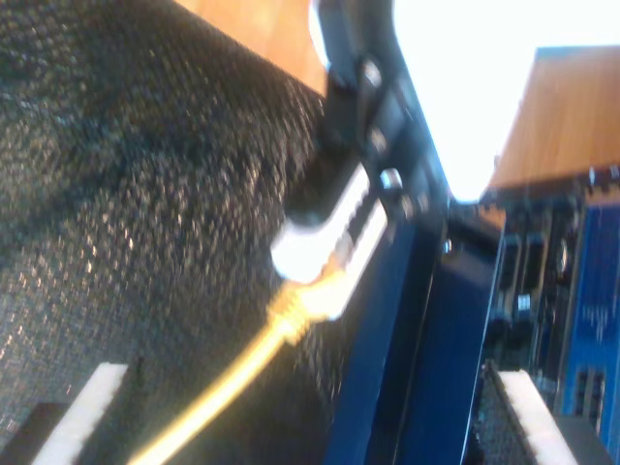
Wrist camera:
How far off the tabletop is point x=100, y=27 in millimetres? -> 0 mm.
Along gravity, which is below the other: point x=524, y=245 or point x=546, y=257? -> Point x=524, y=245.
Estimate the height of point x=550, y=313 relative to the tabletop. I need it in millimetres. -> 159 mm.
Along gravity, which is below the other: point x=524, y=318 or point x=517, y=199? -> Point x=517, y=199.
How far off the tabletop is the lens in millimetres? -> 477 mm.
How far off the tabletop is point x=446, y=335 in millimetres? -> 24 mm.
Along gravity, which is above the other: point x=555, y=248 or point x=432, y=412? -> Point x=555, y=248.
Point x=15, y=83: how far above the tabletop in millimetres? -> 0 mm.
